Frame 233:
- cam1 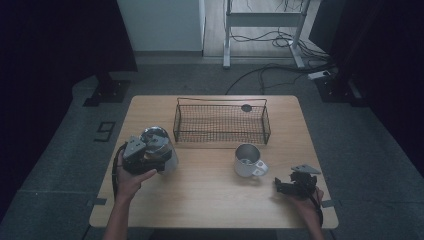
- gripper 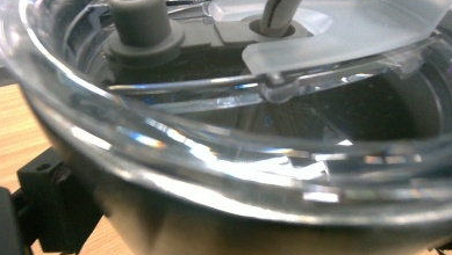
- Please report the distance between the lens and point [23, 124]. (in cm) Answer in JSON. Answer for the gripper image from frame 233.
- {"estimate_cm": 33.6}
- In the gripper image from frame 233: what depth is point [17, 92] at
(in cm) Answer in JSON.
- {"estimate_cm": 38.7}
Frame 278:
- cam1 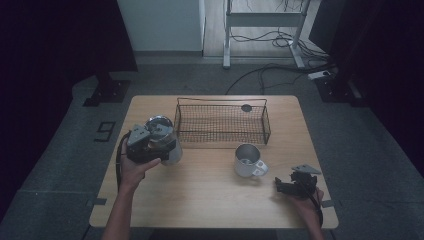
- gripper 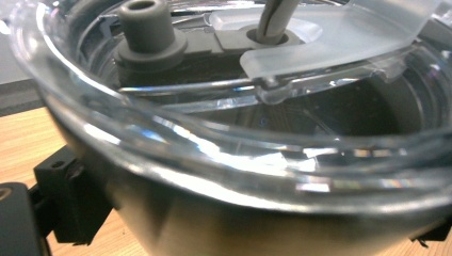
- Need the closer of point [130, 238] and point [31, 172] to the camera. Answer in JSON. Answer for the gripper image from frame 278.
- {"estimate": "point [130, 238]"}
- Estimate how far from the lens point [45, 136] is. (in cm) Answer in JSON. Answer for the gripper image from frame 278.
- {"estimate_cm": 35.8}
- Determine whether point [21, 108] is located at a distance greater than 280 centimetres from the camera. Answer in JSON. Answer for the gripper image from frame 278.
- {"estimate": false}
